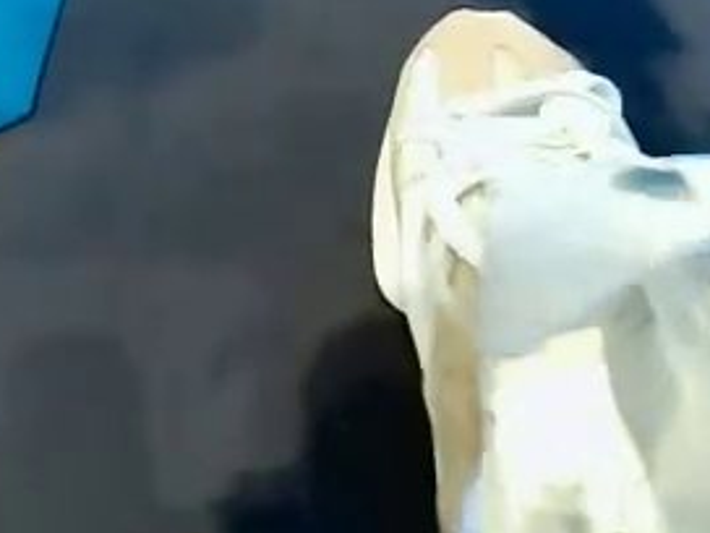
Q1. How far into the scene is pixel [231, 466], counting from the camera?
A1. 20.6 cm.

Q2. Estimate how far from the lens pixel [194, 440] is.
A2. 21.1 cm.

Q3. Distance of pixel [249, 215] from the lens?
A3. 24.2 cm.

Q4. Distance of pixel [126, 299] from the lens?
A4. 23.4 cm.

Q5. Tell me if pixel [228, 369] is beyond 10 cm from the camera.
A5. Yes.

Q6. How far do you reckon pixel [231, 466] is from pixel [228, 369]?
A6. 3.9 cm.

